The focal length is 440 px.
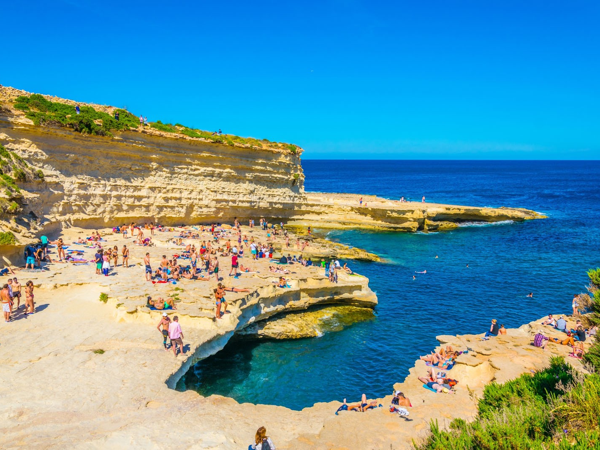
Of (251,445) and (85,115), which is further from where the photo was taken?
(85,115)

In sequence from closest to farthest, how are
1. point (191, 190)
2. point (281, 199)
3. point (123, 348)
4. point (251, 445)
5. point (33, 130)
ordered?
point (251, 445) < point (123, 348) < point (33, 130) < point (191, 190) < point (281, 199)

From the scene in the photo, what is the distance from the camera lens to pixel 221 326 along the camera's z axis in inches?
654

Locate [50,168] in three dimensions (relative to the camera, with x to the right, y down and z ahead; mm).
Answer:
(-16761, -3790, 29109)

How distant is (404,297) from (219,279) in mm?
12005

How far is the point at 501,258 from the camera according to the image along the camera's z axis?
36.4 metres

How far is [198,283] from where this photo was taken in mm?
20523

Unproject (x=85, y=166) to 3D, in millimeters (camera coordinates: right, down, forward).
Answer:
(-15339, -4209, 30974)

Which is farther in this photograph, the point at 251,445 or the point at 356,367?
the point at 356,367

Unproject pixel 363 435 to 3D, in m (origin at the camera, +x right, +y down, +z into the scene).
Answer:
(1.63, 5.40, 11.25)

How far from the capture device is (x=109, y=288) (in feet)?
60.6

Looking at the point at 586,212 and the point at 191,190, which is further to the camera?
the point at 586,212

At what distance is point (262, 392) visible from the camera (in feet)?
54.2

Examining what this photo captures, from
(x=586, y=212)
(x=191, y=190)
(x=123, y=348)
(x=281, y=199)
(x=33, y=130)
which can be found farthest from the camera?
(x=586, y=212)

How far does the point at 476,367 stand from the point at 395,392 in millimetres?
4086

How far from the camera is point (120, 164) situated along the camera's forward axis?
32.7 m

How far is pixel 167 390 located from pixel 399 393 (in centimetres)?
703

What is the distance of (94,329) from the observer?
15693mm

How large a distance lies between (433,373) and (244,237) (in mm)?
21938

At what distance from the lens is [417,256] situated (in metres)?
37.1

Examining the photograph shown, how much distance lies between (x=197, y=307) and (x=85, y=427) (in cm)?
714

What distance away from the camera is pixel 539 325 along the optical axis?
19869 mm

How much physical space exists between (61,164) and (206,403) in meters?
23.9
